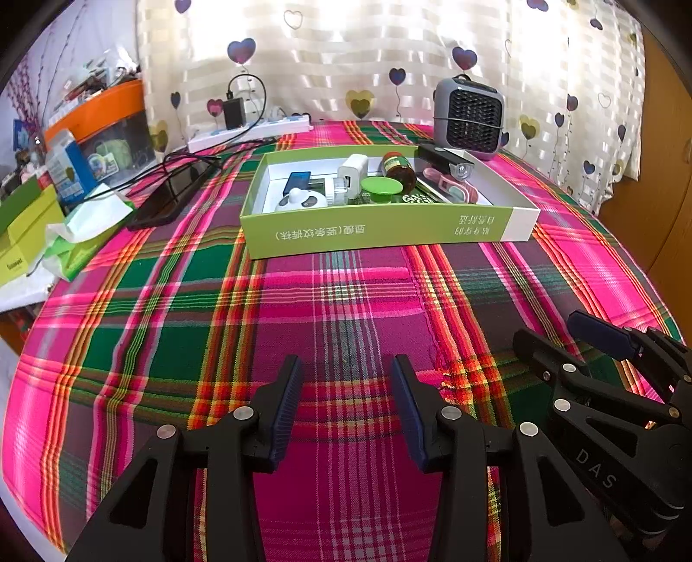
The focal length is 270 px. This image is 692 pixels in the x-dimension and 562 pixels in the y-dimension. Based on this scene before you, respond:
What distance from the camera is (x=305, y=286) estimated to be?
0.16 meters

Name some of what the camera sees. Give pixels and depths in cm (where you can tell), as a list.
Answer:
- power strip (250, 132): 42.6 cm
- plaid cloth (346, 302): 15.5 cm
- heart-print curtain (346, 56)
- grey fan (469, 116): 30.5 cm

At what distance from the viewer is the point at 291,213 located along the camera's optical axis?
0.16 meters

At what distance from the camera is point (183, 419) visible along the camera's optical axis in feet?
0.34

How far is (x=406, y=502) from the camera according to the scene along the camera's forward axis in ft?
0.27

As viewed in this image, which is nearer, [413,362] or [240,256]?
[413,362]

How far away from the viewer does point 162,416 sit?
4.04 inches

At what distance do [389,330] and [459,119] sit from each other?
1.167 ft

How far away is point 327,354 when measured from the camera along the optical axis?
0.13 meters

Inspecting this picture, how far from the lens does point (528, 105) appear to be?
45.7cm

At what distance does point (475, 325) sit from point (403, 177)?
157 millimetres

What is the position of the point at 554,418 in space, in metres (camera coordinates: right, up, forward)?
(0.074, -0.044, 0.064)

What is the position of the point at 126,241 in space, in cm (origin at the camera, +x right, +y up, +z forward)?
(-23.6, 5.7, 21.2)

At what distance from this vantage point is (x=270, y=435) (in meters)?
0.07

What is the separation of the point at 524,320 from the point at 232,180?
1.068 feet

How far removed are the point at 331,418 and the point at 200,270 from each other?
0.461 feet

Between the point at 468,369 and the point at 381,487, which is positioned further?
the point at 468,369

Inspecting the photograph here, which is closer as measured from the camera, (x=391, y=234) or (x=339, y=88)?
(x=391, y=234)
